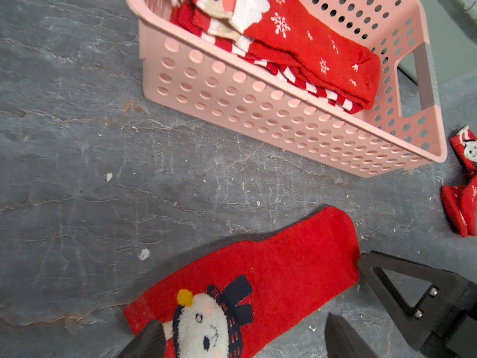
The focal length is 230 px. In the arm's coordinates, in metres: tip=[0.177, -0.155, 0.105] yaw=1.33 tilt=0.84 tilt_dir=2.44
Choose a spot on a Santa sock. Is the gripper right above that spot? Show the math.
Santa sock: at (225, 305)
Where the gripper would land: (195, 307)
Error right in the picture ≈ 0.024 m
Error up in the picture ≈ -0.002 m
Picture right, in the arm's axes = (cos(yaw), sin(yaw)) = (cos(1.33), sin(1.33)) = (0.238, 0.971)
Picture up, in the arm's axes = (-sin(yaw), cos(yaw)) = (-0.971, 0.238)
Move = error right × picture right + error up × picture up = 0.024 × (0.238, 0.971) + (-0.002) × (-0.971, 0.238) = (0.008, 0.023) m
New position = tip + move = (0.177, -0.155) + (0.008, 0.023) = (0.185, -0.132) m
Distance to move = √(0.008² + 0.023²) = 0.024 m
Lined up (within 0.02 m)? 0.024 ≥ 0.02, so no
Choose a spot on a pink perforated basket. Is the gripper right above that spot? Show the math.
Pink perforated basket: at (197, 79)
Where the gripper would land: (195, 307)
Error right in the picture ≈ -0.014 m
Error up in the picture ≈ 0.143 m
Picture right, in the arm's axes = (cos(yaw), sin(yaw)) = (cos(1.33), sin(1.33)) = (0.238, 0.971)
Picture up, in the arm's axes = (-sin(yaw), cos(yaw)) = (-0.971, 0.238)
Move = error right × picture right + error up × picture up = -0.014 × (0.238, 0.971) + 0.143 × (-0.971, 0.238) = (-0.142, 0.020) m
New position = tip + move = (0.177, -0.155) + (-0.142, 0.020) = (0.035, -0.135) m
Distance to move = √((-0.142)² + 0.020²) = 0.143 m
Lined up (within 0.02 m)? 0.143 ≥ 0.02, so no
